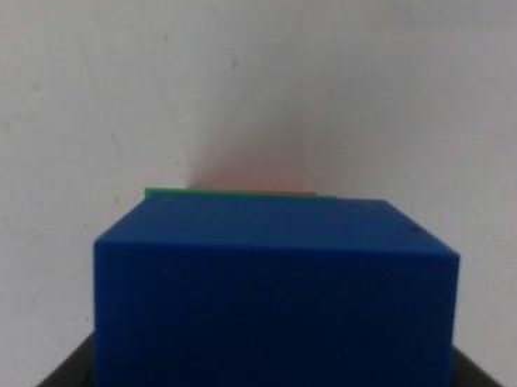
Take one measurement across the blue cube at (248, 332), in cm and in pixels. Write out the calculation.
True size ≈ 6.3 cm
Opposite edges: (95, 332), (451, 332)
Size in the image = 451 − 95 = 356 px
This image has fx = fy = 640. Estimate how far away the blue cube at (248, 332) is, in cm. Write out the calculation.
Distance from the camera = focal length × true size / size in the image = 640 × 6.3 / 356 = 11.3 cm
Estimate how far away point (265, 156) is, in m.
0.266
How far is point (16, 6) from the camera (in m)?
0.265
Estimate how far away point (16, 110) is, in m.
0.266
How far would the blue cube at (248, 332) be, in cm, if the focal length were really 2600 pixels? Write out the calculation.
Distance from the camera = focal length × true size / size in the image = 2600 × 6.3 / 356 = 46.0 cm
